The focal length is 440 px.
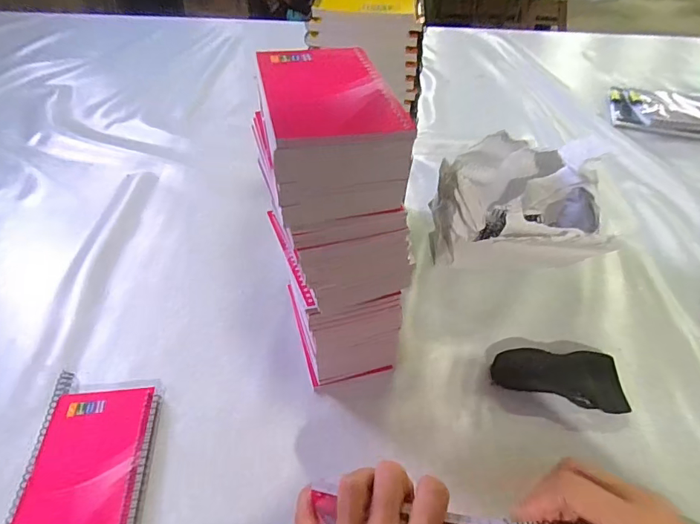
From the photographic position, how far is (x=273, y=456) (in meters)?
0.378

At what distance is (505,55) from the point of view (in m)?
0.982

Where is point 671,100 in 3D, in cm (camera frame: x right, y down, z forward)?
(57.6, -29.0, 78.5)

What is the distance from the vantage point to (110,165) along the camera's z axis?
659 mm

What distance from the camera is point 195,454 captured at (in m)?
0.378

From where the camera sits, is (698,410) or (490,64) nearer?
(698,410)

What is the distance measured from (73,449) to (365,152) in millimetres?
340

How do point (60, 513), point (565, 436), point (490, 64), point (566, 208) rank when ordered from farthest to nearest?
point (490, 64) > point (566, 208) > point (565, 436) > point (60, 513)

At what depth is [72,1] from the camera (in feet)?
5.563

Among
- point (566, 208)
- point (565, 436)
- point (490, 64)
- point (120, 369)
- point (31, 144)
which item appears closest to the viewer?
point (565, 436)

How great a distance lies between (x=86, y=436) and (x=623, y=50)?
1431 mm

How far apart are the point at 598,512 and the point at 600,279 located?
366 mm

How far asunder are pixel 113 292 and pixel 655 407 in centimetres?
57.0

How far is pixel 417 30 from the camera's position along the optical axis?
35.3cm

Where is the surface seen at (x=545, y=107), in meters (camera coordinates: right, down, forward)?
(0.367, -0.289, 0.822)

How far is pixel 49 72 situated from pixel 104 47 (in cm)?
13.9

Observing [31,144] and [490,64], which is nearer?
[31,144]

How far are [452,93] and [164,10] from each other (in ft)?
5.183

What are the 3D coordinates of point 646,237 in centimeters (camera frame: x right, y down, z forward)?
(38.4, -3.2, 56.8)

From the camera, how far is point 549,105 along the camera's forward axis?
834 millimetres

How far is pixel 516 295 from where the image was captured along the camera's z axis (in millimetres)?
516

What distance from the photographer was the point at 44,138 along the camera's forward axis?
70.1cm

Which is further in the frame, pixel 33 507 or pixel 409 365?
pixel 409 365
